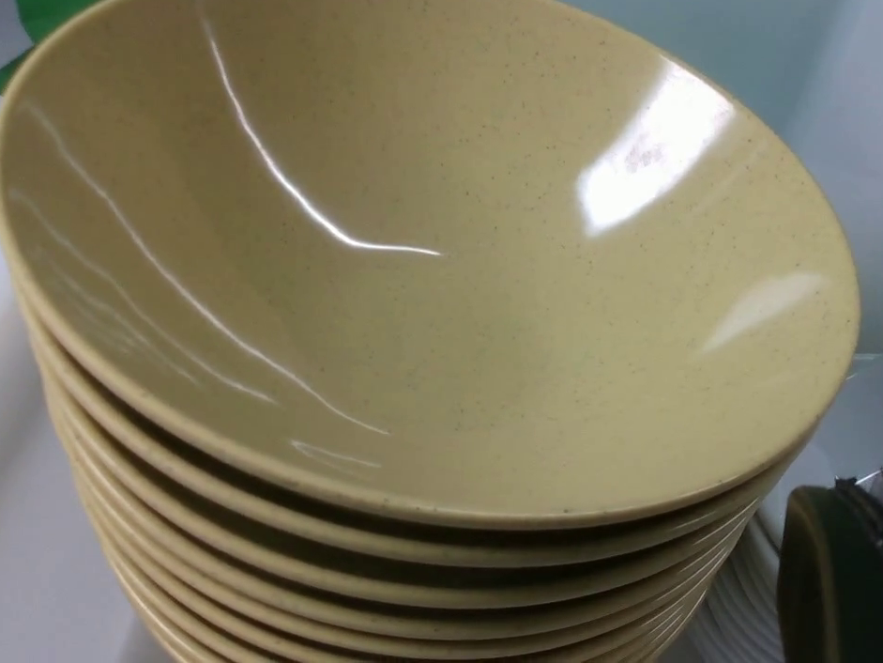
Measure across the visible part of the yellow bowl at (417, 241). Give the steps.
Real size ≈ 20.8 cm
Edge pixels: (7, 257), (850, 257)
Size in the image = 850 - 7 = 843 px
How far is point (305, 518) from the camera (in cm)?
15.5
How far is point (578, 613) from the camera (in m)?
0.179
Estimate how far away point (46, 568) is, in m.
0.265
